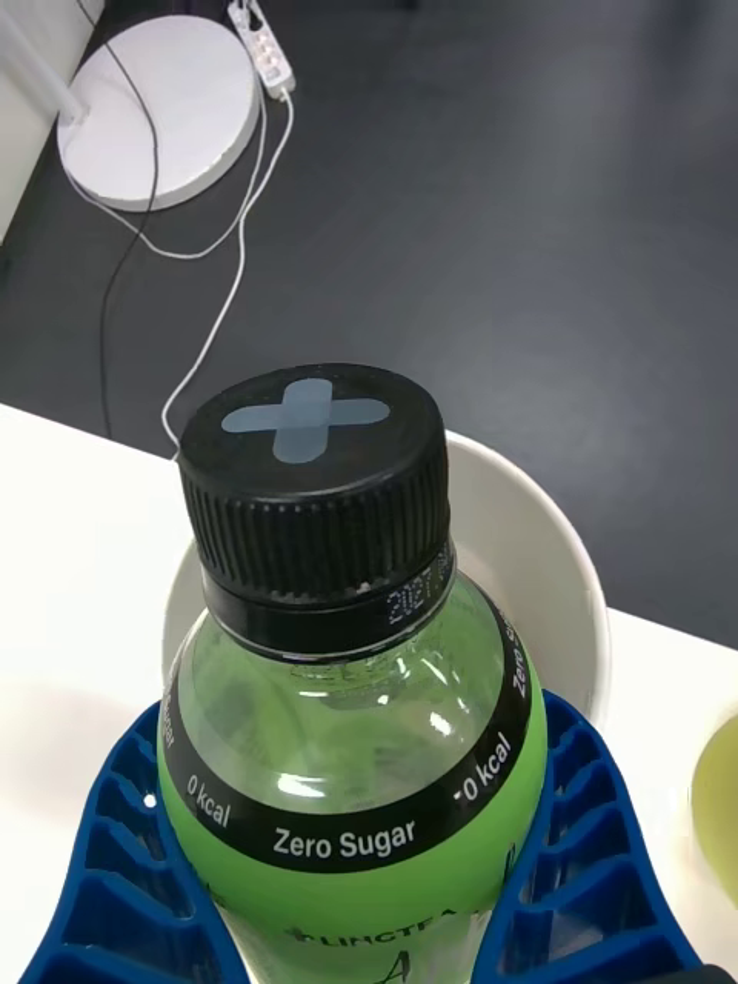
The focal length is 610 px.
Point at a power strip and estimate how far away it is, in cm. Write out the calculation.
Location: (252, 25)
Edge pixels: (249, 53), (275, 40)
Span in pixels = sqrt((275 - 249)**2 + (53 - 40)**2) = 29 px
Real span ~ 7.5 cm
Depth = focal length * real span / span in pixels = 610 * 7.5 / 29 = 157.8 cm
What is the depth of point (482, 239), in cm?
133.6
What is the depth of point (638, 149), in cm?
131.3
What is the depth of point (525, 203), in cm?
133.6
